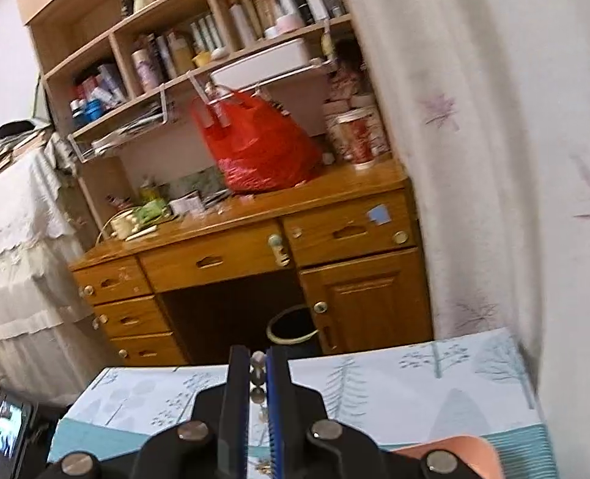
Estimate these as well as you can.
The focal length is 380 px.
- So how far away from us is the point at (x=61, y=148) in this picture? [metres] Tell me briefly.
- 1.24 m or so.
- what's the real distance the point at (x=22, y=249) to the point at (x=73, y=68)
[metres] Tell me briefly.
- ~0.79 m
- At what distance from the camera does the point at (x=521, y=123) appear? [metres] Tell me briefly.
- Roughly 0.32 m from the viewpoint.
- How much is the distance from the point at (x=165, y=247) to the point at (x=61, y=148)? [metres] Answer in a sentence.
- It comes to 0.66 m.
- Compute the depth of the point at (x=184, y=146) in camera coordinates. [metres] Tell me briefly.
- Roughly 1.53 m.
- From the camera, how far is the point at (x=73, y=68)? [metres] Answer in a sentence.
- I'd estimate 1.24 m.
- Give the depth of the point at (x=22, y=249) relative to the camera. [metres] Tell me briefly.
- About 1.24 m from the camera.
- Depth estimate for the point at (x=165, y=247), please. [metres] Answer in a sentence.
- Its depth is about 1.10 m.
